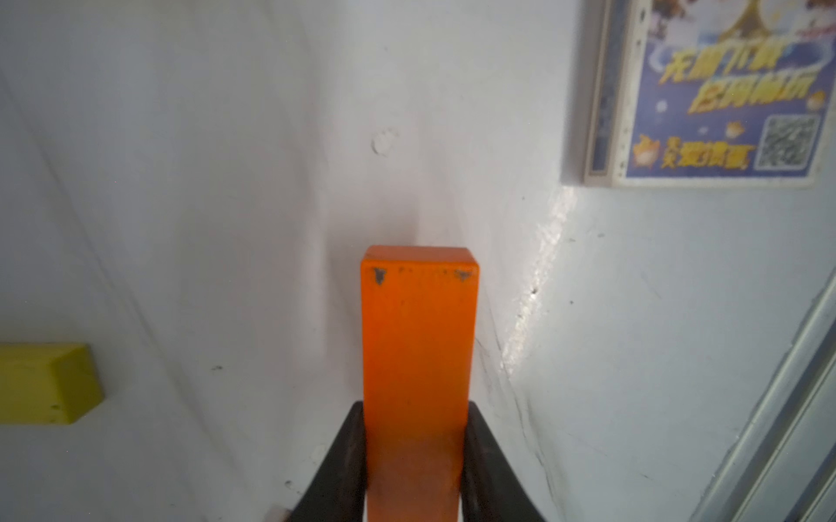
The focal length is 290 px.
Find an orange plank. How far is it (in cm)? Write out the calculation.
Position in the image: (419, 283)
Opposite edges: (364, 383), (468, 383)
Size in the image = 468 - 364 = 104 px
True size ≈ 2.7 cm
Depth = focal length × true size / size in the image = 290 × 2.7 / 104 = 7.5 cm
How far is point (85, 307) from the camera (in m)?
0.129
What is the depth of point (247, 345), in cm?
12.9
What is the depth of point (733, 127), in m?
0.085
